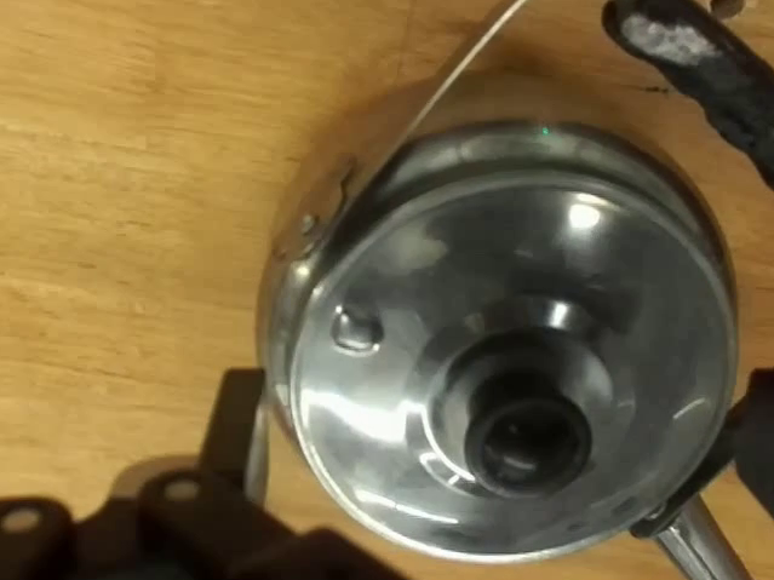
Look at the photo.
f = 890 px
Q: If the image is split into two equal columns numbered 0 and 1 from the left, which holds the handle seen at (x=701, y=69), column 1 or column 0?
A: column 1
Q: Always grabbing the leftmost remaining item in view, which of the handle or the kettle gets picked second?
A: the handle
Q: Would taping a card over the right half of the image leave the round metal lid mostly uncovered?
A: no
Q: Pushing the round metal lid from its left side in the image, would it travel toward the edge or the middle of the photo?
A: the edge
